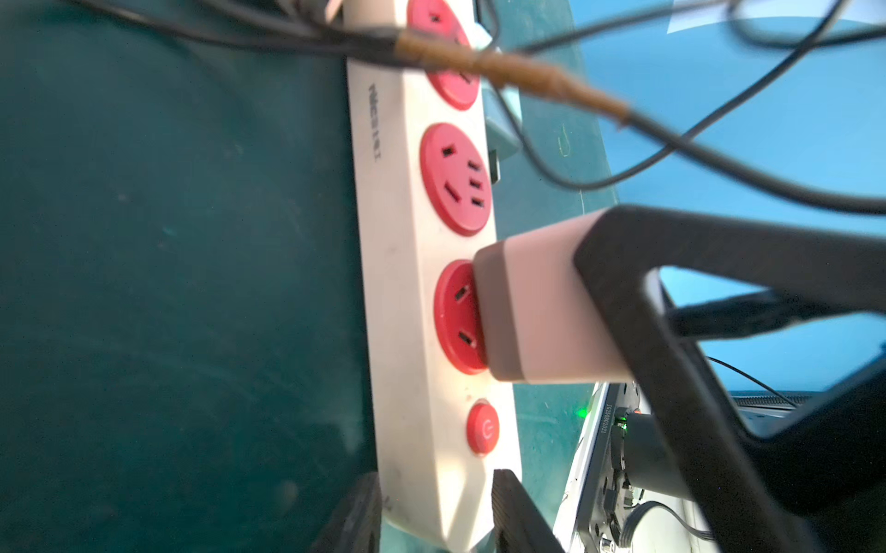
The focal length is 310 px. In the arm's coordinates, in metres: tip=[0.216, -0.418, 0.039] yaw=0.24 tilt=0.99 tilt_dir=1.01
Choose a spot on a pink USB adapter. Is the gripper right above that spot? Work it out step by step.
Pink USB adapter: at (537, 311)
Going straight down, the gripper lands at: (438, 470)
Gap right in the picture ≈ 0.010 m
Gap up in the picture ≈ 0.044 m
Picture right, in the arm's axes = (cos(yaw), sin(yaw)) = (cos(0.24), sin(0.24)) = (0.971, 0.238)
Picture up, in the arm's axes = (-sin(yaw), cos(yaw)) = (-0.238, 0.971)
Move = gap right · picture right + gap up · picture up = 0.010 · (0.971, 0.238) + 0.044 · (-0.238, 0.971) = (-0.001, 0.045) m
Target = tip + move = (0.216, -0.418) + (-0.001, 0.045) = (0.215, -0.373) m
Length of the move = √((-0.001)² + 0.045²) = 0.045 m
Lined up (within 0.02 m)? 0.045 ≥ 0.02, so no
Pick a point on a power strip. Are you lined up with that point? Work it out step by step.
Power strip: at (383, 239)
Going straight down, the gripper lands at: (438, 470)
Gap right in the picture ≈ -0.011 m
Gap up in the picture ≈ 0.069 m
Picture right, in the arm's axes = (cos(yaw), sin(yaw)) = (cos(0.24), sin(0.24)) = (0.971, 0.238)
Picture up, in the arm's axes = (-sin(yaw), cos(yaw)) = (-0.238, 0.971)
Move = gap right · picture right + gap up · picture up = -0.011 · (0.971, 0.238) + 0.069 · (-0.238, 0.971) = (-0.027, 0.064) m
Target = tip + move = (0.216, -0.418) + (-0.027, 0.064) = (0.189, -0.354) m
Length of the move = √((-0.027)² + 0.064²) = 0.069 m
Lined up (within 0.02 m)? 0.069 ≥ 0.02, so no
